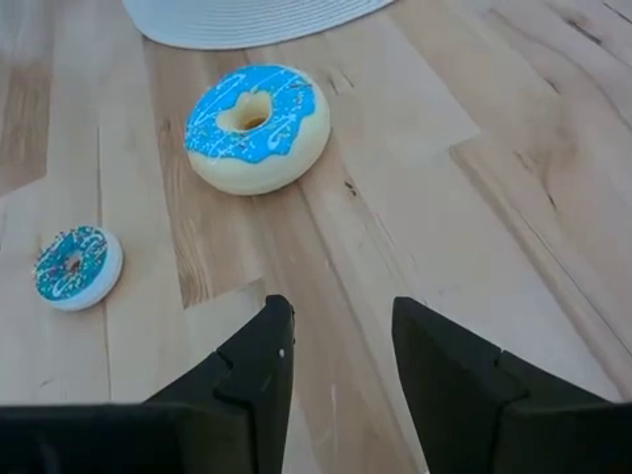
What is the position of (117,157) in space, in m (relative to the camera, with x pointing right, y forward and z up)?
(-0.134, 0.285, 0.054)

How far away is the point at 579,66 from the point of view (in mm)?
227

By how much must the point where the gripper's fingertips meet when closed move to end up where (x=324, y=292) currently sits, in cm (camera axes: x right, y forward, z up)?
(-0.3, 8.9, -0.6)

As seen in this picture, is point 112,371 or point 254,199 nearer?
point 112,371

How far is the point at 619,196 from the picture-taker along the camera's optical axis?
18.7cm

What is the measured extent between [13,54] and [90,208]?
0.252 metres

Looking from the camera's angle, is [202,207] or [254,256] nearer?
[254,256]

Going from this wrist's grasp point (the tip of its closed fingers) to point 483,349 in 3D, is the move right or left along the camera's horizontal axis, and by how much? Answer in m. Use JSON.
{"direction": "right", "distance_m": 0.023}

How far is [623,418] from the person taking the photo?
0.040 metres

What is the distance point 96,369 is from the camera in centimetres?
20.8

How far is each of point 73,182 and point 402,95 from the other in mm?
221

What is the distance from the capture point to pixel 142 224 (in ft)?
0.816

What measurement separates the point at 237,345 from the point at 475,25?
26.0 cm

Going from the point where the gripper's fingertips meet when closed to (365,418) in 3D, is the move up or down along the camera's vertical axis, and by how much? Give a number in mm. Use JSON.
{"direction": "down", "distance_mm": 51}

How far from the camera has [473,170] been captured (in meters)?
0.212

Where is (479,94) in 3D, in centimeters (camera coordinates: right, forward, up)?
(8.8, 23.5, 7.7)

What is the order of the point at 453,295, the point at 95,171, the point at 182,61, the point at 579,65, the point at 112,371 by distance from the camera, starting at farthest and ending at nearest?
the point at 182,61 > the point at 95,171 > the point at 579,65 > the point at 112,371 > the point at 453,295

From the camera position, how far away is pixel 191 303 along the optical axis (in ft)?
0.699

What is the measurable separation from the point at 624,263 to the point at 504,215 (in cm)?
4.9

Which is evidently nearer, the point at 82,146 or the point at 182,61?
the point at 82,146

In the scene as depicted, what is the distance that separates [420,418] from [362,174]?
6.11 inches

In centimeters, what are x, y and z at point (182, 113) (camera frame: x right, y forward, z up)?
(-9.1, 29.1, 8.4)

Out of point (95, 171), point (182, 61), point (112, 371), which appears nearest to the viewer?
point (112, 371)

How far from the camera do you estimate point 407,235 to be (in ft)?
0.666

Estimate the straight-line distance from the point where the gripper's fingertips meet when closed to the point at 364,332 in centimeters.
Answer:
7.9

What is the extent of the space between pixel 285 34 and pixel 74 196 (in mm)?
181

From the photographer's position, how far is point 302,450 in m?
0.167
